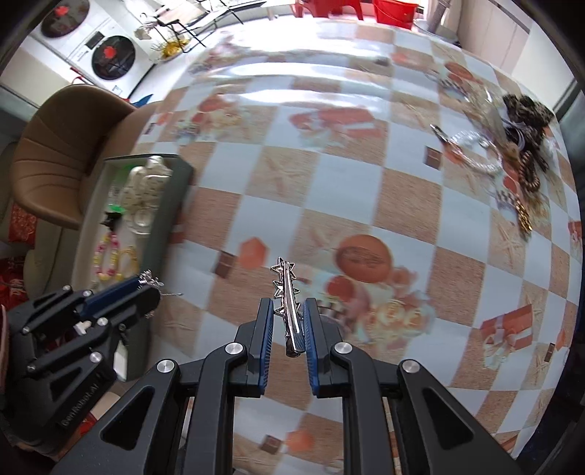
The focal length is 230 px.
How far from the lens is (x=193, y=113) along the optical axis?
0.28 meters

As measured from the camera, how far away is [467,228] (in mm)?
169

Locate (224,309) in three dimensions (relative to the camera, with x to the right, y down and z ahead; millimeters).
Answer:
(-62, 60, 213)

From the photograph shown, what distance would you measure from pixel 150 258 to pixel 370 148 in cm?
26.6

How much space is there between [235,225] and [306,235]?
74 mm

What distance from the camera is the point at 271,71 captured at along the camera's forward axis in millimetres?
256

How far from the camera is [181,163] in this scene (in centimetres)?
22.9

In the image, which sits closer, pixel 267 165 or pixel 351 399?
pixel 351 399

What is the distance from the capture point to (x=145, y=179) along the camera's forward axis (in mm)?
211

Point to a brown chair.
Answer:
[66, 154]

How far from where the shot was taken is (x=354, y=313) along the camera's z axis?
0.18 metres

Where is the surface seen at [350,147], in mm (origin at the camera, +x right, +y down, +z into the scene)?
(67, -107, 210)

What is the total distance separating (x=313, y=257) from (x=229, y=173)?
0.438 ft

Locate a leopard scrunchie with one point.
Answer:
[526, 110]

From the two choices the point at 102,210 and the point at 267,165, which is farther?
the point at 102,210

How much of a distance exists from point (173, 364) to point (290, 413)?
0.17 meters

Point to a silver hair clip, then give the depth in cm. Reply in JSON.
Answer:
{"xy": [289, 307], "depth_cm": 12.5}

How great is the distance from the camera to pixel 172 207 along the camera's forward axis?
0.24 m

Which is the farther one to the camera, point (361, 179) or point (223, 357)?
point (361, 179)

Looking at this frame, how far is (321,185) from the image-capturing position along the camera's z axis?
0.21 meters
